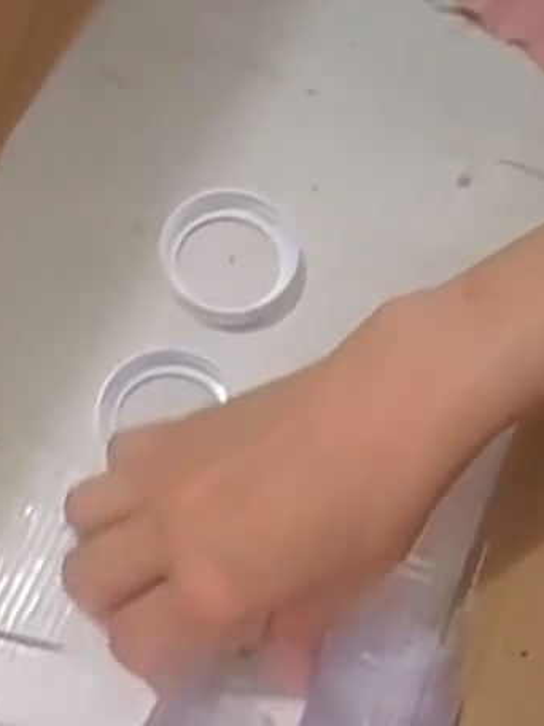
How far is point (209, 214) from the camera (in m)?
0.404
